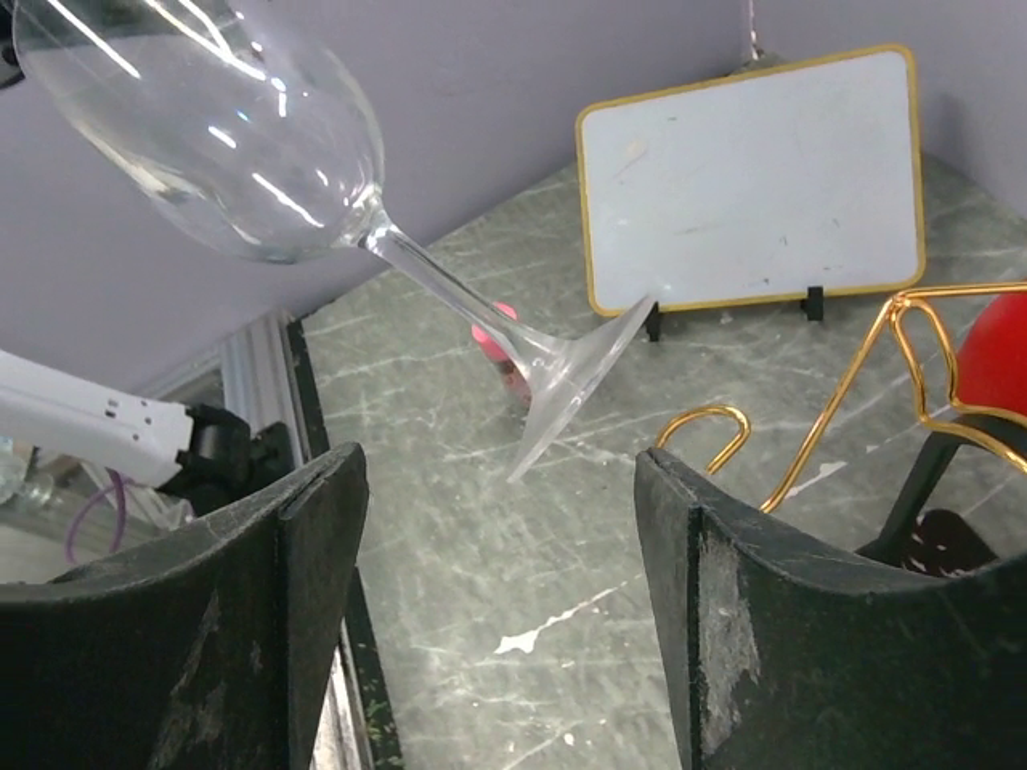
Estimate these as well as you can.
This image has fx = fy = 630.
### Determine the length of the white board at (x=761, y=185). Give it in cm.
29.6

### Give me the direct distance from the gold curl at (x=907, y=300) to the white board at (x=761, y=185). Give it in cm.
36.6

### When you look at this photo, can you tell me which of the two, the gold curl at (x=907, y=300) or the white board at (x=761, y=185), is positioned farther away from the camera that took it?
white board

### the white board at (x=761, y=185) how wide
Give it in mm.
210

